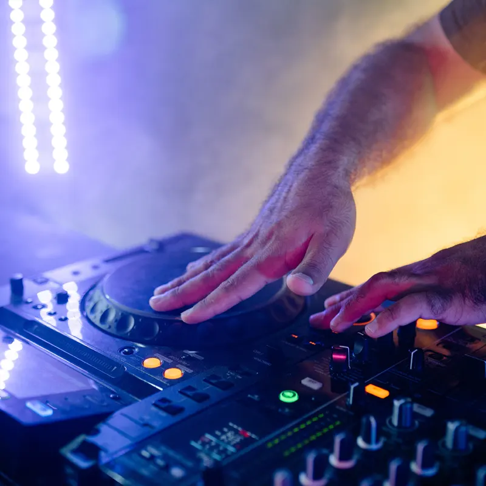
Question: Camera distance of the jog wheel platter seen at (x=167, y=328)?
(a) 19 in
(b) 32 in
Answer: b

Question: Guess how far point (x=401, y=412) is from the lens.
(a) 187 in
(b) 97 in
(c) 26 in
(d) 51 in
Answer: c

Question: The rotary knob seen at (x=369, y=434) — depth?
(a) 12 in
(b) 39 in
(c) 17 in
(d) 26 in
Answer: d

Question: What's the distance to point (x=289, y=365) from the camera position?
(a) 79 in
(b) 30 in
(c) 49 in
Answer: b

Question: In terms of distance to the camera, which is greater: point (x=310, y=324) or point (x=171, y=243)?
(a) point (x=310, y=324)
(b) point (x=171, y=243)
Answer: b

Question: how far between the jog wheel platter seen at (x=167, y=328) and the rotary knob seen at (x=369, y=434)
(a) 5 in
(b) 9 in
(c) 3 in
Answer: b

